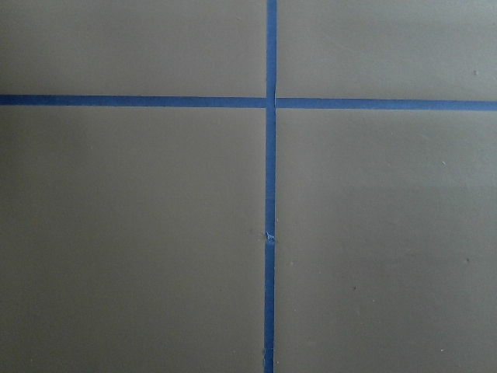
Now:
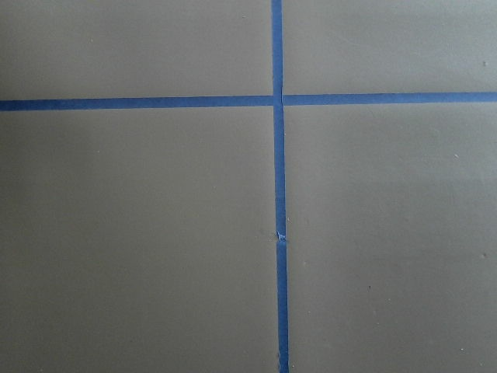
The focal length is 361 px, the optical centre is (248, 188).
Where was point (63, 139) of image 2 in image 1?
[56, 135]
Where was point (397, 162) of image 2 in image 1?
[385, 167]
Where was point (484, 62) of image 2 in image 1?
[475, 71]
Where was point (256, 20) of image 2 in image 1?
[252, 22]
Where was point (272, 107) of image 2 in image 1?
[264, 109]
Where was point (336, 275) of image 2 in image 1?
[322, 276]
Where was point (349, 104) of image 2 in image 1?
[340, 109]
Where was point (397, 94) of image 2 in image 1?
[388, 100]
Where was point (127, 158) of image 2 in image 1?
[120, 156]
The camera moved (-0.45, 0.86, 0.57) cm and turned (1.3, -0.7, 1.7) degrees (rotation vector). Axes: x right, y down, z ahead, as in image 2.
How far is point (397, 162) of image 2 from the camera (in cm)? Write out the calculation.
Match in image 1: (385, 167)
Lens distortion: small
With the camera's turn undone = (385, 167) rotated by (-1.3, 0.7, -1.7) degrees = (389, 171)
Disparity in y = 171 − 162 = 9 px, too small to triangulate
Depth by eye ≈ 35.4 cm
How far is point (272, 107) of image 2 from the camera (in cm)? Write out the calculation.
Match in image 1: (264, 109)
Lens distortion: small
With the camera's turn undone = (264, 109) rotated by (-1.3, 0.7, -1.7) degrees = (266, 117)
Disparity in y = 117 − 107 = 10 px
Pixels from centre = 117 − 188 = -71 px
Depth = (focal length × move down − pixels from centre × move ahead) / disparity = (361 × 0.86 − (-71) × 0.57) / 10 = (310.46 − (-40.47)) / 10 = 350.93 / 10 = 35.1 cm
